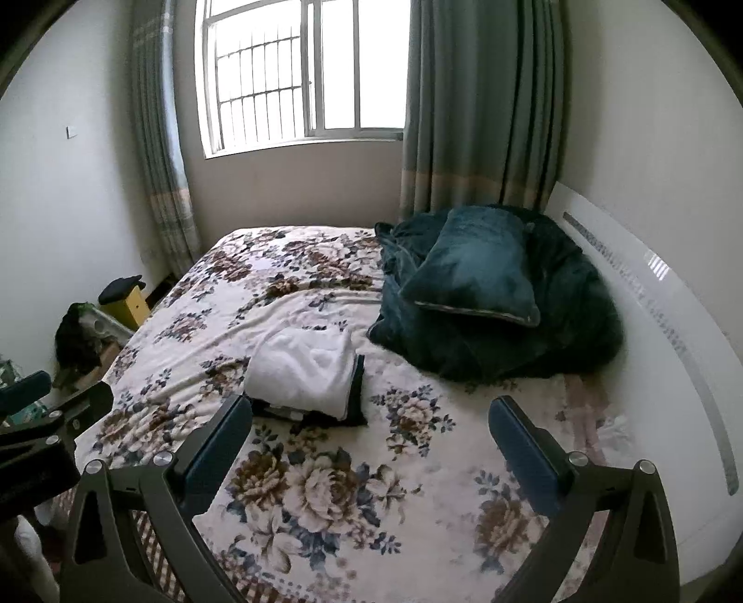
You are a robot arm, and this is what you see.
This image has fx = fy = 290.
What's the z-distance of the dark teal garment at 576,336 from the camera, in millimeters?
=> I'd say 729 millimeters.
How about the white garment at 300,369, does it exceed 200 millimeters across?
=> yes
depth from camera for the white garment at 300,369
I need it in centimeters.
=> That's 69.2 centimeters.
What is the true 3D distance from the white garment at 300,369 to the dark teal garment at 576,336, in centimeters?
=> That's roughly 83.0 centimeters.
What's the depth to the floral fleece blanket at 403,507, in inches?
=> I'd say 21.4 inches.
